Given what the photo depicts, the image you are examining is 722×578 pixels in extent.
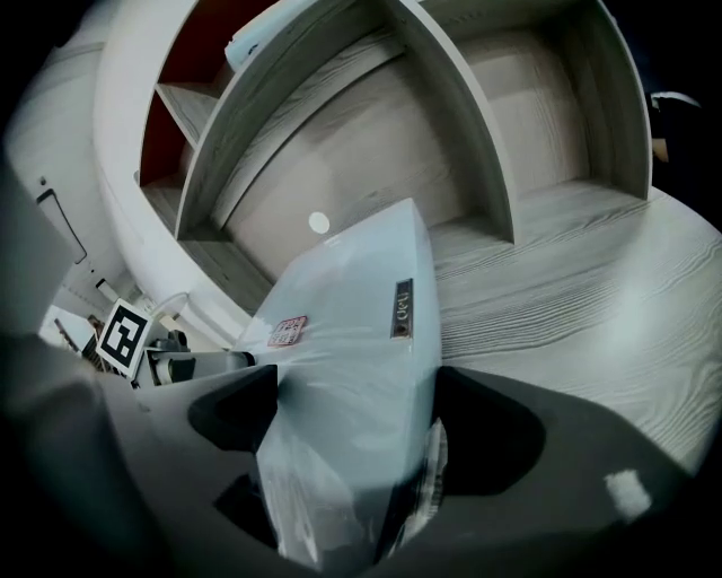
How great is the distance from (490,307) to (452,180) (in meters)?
0.210

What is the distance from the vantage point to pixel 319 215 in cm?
33.0

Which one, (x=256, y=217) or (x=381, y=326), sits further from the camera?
(x=256, y=217)

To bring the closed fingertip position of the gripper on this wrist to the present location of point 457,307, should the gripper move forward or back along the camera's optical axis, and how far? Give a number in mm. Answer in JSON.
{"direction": "forward", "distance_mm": 61}

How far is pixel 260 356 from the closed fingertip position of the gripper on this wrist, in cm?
7.1

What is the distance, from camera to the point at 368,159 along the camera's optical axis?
9.45 inches

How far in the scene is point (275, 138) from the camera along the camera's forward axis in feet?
0.737

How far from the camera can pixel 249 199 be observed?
1.088 ft

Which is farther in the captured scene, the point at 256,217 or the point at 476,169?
the point at 256,217

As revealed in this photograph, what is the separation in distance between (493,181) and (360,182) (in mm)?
205

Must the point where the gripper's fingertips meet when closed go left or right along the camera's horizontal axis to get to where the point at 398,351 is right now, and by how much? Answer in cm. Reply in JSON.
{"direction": "right", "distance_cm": 2.3}

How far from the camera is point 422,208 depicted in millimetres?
273

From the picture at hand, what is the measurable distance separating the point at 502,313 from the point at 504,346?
0.033 m

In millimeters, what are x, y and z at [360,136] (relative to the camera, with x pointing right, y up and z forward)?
(-1, 238, 216)

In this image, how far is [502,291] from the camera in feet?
0.472

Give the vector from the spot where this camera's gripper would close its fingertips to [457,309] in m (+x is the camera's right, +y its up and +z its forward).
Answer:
(0.110, 0.029, 0.060)

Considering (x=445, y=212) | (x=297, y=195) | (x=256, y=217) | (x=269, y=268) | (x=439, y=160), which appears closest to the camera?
(x=439, y=160)

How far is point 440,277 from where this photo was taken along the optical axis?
210 mm

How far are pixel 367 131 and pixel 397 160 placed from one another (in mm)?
67

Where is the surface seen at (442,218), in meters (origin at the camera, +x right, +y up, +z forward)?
(0.146, 0.123, 0.275)

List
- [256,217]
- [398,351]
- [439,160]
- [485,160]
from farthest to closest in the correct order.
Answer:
[256,217], [439,160], [485,160], [398,351]

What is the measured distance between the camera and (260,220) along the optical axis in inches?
14.56

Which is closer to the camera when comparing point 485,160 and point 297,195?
point 485,160

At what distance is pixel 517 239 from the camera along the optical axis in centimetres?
15.0

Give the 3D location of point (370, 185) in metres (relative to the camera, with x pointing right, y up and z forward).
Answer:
(0.017, 0.177, 0.270)

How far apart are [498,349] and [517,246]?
0.418 feet

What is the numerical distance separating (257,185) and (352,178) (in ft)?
0.706
